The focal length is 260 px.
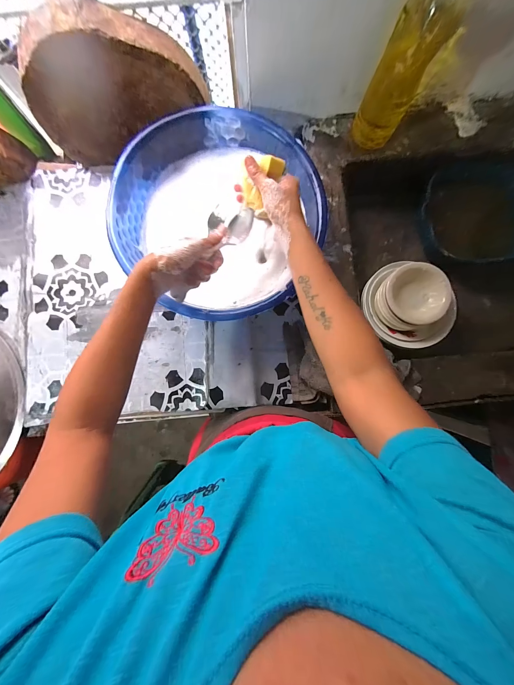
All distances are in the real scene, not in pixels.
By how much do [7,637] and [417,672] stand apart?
20.1 cm

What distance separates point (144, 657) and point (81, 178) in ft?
2.351

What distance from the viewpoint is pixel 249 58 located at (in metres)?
0.391

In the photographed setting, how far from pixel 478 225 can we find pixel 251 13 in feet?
2.088

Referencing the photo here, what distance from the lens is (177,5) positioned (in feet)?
1.250

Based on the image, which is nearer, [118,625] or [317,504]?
[118,625]

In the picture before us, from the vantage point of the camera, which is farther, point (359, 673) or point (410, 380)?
point (410, 380)

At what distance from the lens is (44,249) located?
0.524m

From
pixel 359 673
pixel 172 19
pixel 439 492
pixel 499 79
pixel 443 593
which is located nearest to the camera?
pixel 359 673

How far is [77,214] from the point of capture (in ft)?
1.764

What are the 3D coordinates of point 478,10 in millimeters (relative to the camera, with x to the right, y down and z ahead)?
(323, -485, 377)

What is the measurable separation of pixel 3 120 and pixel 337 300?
72.1 centimetres

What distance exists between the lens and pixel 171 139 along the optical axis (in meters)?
0.457

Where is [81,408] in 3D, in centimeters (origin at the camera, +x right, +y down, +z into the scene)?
(-19.8, 7.4, 29.1)

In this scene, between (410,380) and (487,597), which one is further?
(410,380)

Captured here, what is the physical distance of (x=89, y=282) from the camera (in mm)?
533

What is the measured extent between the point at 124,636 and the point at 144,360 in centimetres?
41.3

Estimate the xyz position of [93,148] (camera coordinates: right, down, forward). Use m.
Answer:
(-0.321, -0.381, 0.507)

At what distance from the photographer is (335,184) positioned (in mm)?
499

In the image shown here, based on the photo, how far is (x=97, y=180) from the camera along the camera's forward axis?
0.539 m

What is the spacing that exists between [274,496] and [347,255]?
439mm

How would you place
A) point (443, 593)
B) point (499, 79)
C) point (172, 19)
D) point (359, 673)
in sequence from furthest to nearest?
point (499, 79)
point (172, 19)
point (443, 593)
point (359, 673)

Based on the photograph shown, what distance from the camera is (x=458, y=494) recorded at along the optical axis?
18.1 centimetres
